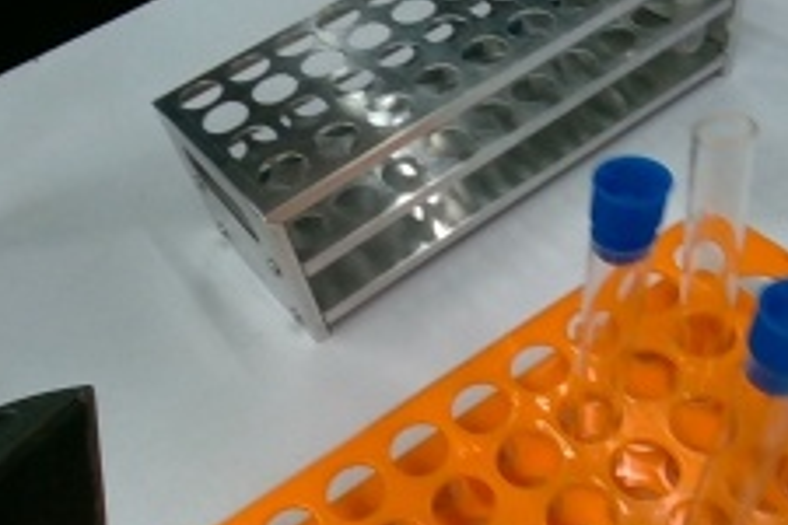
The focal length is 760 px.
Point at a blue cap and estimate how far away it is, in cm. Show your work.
Pixel: (632, 180)
Endpoints: (632, 159), (632, 260)
Span in pixels = 260 - 159 = 101 px
Physical span ~ 2.1 cm
Depth = focal length * physical span / span in pixels = 760 * 2.1 / 101 = 15.8 cm
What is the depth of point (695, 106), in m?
0.359
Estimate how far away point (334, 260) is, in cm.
31.2
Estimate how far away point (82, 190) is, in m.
0.419
